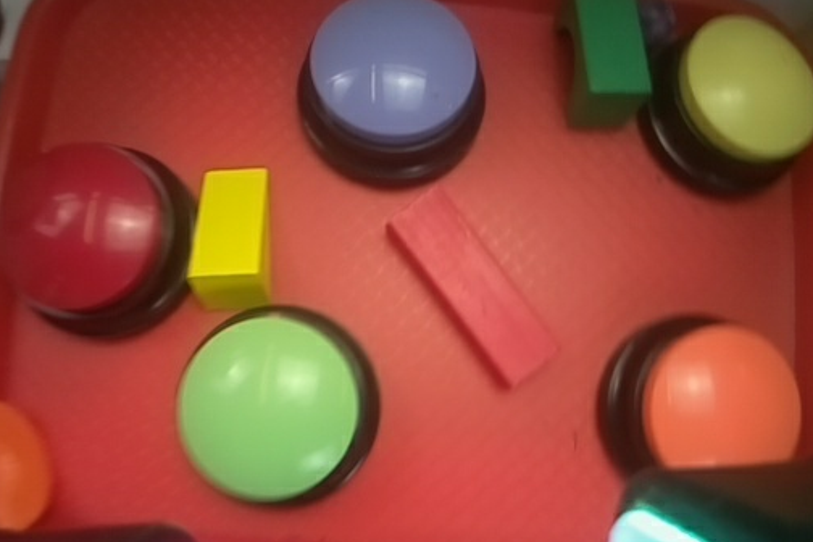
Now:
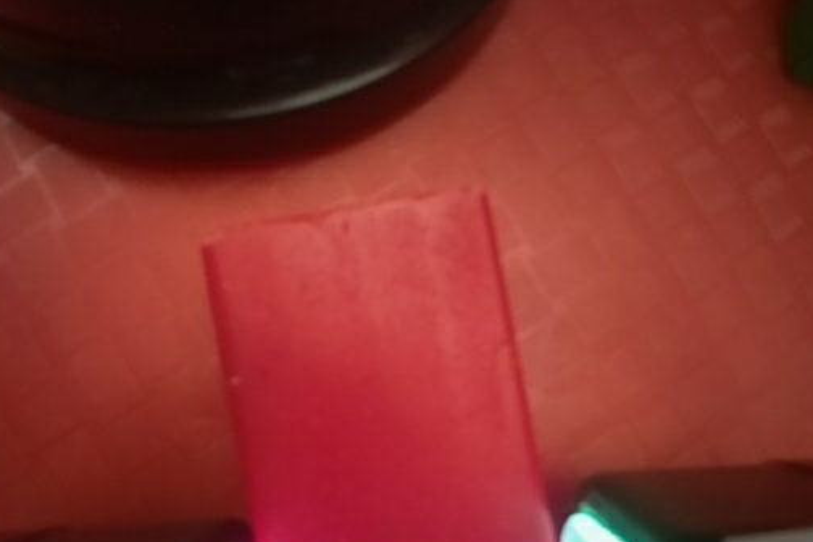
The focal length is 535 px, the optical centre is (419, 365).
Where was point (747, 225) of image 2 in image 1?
[563, 176]
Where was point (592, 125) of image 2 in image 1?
[511, 158]
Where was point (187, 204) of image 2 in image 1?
[408, 198]
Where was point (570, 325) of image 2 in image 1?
[514, 213]
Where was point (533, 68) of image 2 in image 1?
[492, 145]
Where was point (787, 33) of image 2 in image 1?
[569, 115]
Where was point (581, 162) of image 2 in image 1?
[510, 169]
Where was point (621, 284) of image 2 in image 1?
[527, 200]
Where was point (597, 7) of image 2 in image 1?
[508, 123]
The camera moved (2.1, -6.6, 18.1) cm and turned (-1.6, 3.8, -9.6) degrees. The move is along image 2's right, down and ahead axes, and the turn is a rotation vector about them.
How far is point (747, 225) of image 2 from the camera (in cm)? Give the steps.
Same point in image 1: (563, 176)
Lens distortion: too large to triangulate
Estimated depth ≈ 7.2 cm
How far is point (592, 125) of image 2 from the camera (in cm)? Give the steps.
Same point in image 1: (511, 158)
Lens distortion: small
With the camera's turn undone = (511, 158) rotated by (1.6, -3.8, 9.6) degrees = (510, 159)
Parallax in x = 510 - 592 = -82 px
Pixels from centre = 510 - 419 = 91 px
Depth = (focal length * move right - pixels from centre * move ahead) / parallax = (535 * 2.1 - 91 * 18.1) / (-82) = (1123.5 - 1647.1) / (-82) = -523.6 / (-82) = 6.4 cm
